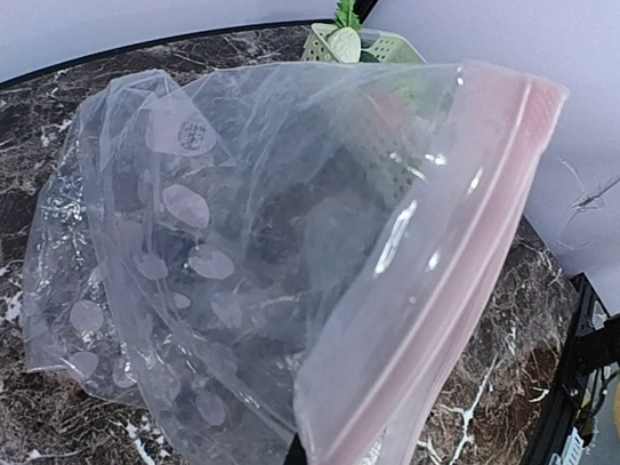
Input: Estimate the real-world distance between the spot at column 520, row 334 and the spot at column 592, row 295. (in cm) Answer in JSON.
Output: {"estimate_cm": 32.5}
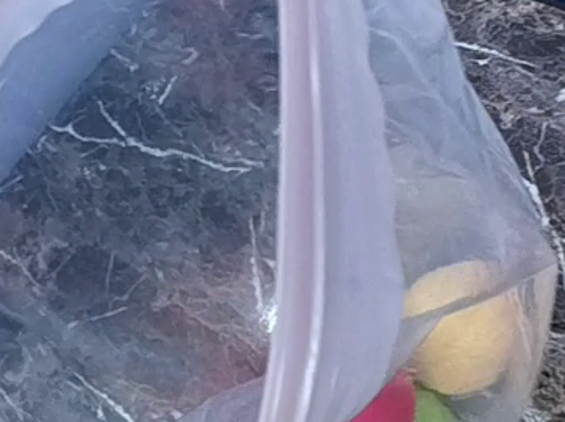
Input: Estimate the real-world distance between the spot at column 557, row 114 and the spot at column 562, row 357. (in cm) Answer in JSON.
Output: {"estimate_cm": 19.2}
